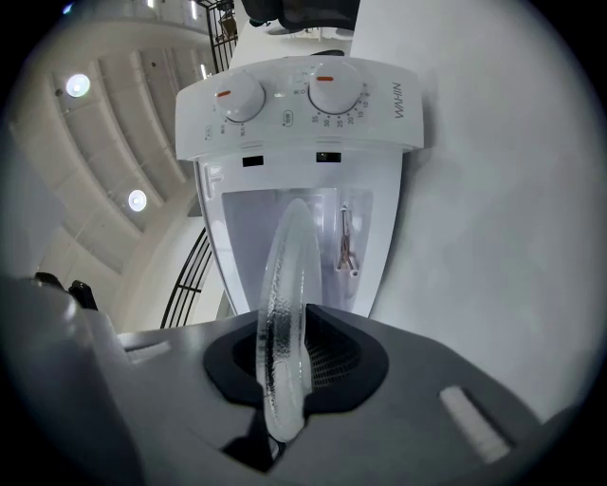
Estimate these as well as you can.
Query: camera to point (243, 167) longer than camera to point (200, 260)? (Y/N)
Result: N
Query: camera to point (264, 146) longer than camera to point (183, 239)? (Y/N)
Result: N
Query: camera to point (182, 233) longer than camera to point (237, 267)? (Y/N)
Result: Y
